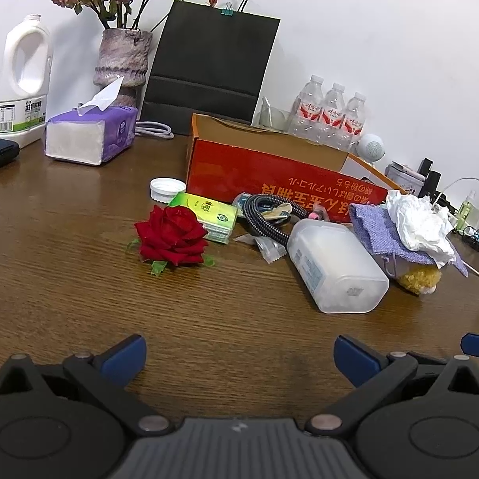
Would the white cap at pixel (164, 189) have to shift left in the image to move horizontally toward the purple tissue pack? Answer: Yes.
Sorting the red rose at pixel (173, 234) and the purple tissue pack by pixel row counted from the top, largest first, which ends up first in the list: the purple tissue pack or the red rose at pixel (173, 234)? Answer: The red rose.
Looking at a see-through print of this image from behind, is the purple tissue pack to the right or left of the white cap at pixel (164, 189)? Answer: Right.
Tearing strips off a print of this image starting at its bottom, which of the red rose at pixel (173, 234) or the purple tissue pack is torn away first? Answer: The red rose.
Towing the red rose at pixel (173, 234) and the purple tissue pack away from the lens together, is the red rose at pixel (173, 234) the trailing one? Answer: Yes.
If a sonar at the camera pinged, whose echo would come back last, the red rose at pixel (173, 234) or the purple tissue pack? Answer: The purple tissue pack.
